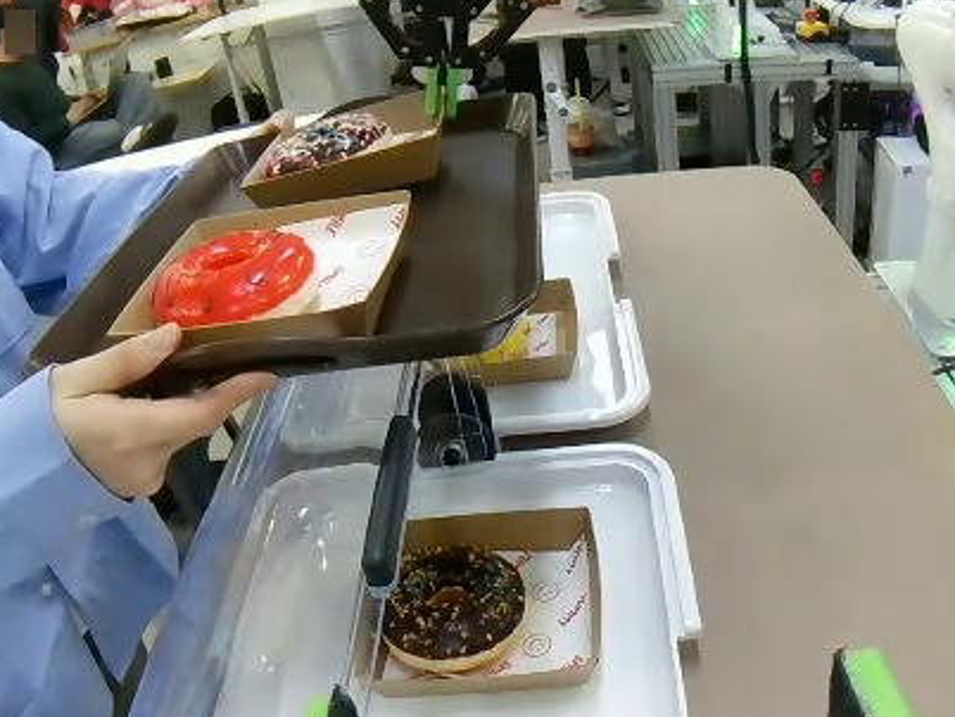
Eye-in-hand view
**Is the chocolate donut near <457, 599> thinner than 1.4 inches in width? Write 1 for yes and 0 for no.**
0

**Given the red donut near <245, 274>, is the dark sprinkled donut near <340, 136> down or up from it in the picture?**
up

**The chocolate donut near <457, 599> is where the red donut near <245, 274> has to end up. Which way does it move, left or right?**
right

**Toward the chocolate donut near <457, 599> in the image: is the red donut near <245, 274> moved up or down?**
down

